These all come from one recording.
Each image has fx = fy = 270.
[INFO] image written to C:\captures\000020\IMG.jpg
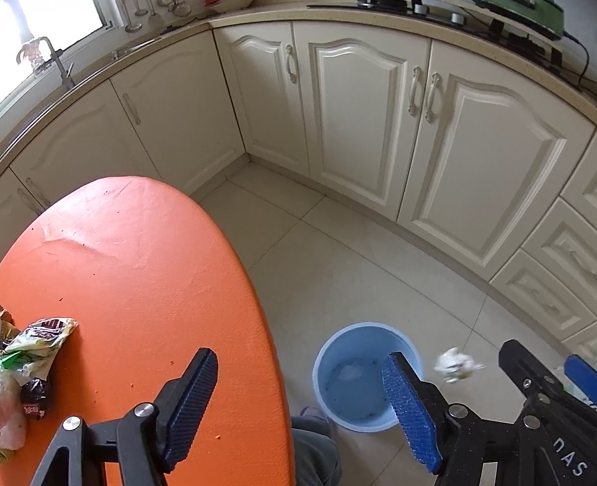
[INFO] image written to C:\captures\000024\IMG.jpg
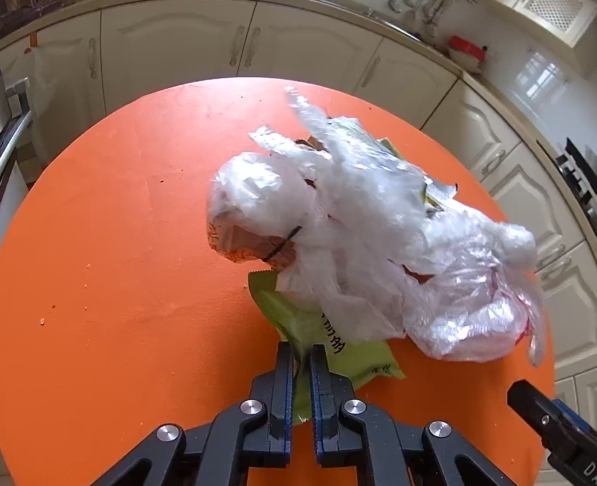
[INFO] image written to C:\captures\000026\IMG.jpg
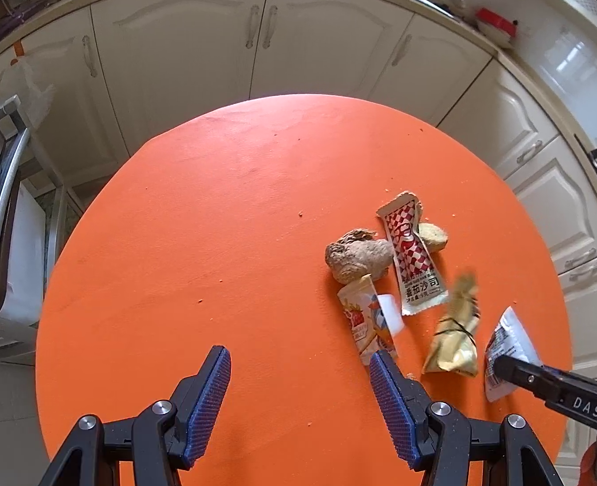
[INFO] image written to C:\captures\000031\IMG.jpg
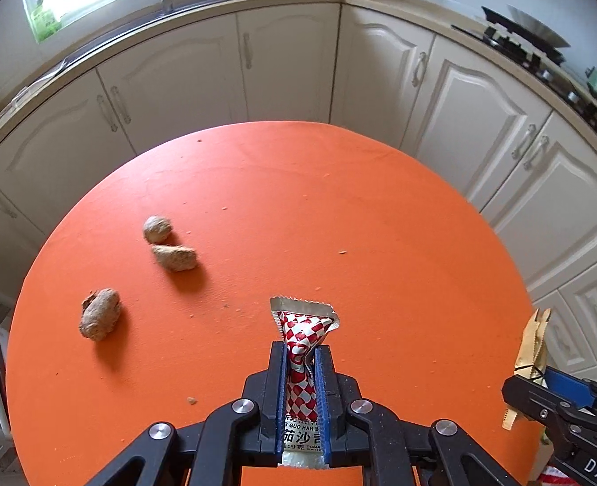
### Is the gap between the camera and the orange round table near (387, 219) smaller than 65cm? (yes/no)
yes

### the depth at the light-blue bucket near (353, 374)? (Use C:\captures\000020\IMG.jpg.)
70.5cm

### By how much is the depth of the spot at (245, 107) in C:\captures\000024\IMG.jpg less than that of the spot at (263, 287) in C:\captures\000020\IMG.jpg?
65.7cm

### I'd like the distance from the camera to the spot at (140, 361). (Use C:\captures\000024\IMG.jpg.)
13.3cm

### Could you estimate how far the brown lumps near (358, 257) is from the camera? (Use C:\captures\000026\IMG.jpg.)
16.7cm

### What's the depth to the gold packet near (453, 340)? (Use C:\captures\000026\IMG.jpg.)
16.3cm

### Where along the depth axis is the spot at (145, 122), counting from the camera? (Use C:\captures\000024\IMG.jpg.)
23.9cm

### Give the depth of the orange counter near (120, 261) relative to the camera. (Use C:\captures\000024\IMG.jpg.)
16.4cm

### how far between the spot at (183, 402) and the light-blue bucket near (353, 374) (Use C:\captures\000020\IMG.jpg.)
72.6cm

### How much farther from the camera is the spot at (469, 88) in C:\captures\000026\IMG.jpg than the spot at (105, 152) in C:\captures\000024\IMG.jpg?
65.3cm

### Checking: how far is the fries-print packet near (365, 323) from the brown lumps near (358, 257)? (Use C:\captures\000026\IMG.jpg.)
4.1cm

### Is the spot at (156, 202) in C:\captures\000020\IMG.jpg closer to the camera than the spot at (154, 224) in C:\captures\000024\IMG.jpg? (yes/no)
no

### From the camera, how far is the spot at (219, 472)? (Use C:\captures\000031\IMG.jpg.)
4.5cm

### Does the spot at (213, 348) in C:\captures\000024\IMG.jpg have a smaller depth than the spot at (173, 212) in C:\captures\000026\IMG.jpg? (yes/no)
yes

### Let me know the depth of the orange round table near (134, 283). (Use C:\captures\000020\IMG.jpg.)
19.7cm

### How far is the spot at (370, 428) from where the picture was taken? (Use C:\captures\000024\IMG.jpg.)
6.1cm

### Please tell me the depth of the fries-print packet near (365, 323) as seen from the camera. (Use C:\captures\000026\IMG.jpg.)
16.5cm

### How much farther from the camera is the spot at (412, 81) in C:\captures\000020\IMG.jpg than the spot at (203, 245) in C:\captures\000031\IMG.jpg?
28.8cm

